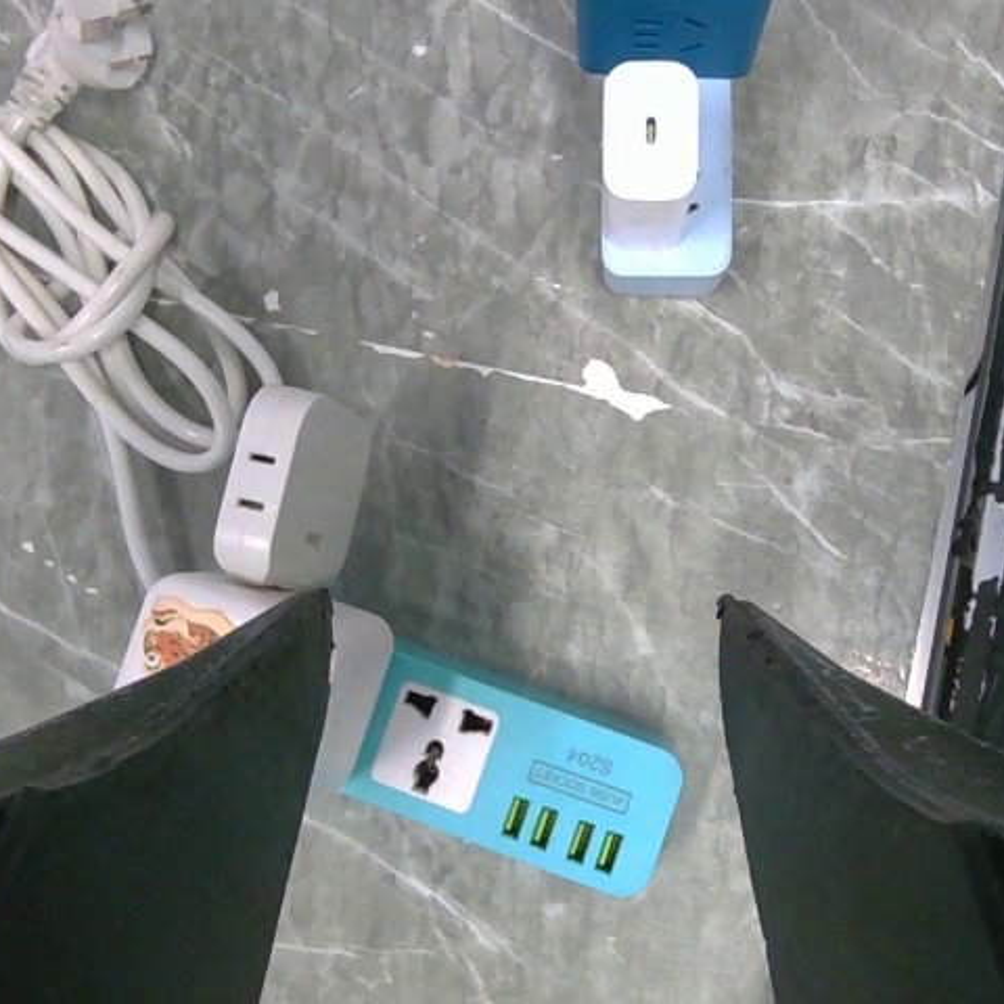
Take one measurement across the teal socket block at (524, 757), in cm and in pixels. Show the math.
True size ≈ 5.0 cm
Edge pixels: (490, 848), (547, 700)
Size in the image = √((547 − 490)² + (848 − 700)²) = 159 px
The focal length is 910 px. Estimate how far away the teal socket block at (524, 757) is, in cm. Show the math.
Depth = focal length × true size / size in the image = 910 × 5.0 / 159 = 28.6 cm
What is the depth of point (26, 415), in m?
0.338
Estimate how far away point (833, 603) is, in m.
0.318
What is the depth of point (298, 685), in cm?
13.0
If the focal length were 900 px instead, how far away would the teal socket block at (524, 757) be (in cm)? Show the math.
Depth = focal length × true size / size in the image = 900 × 5.0 / 159 = 28.3 cm
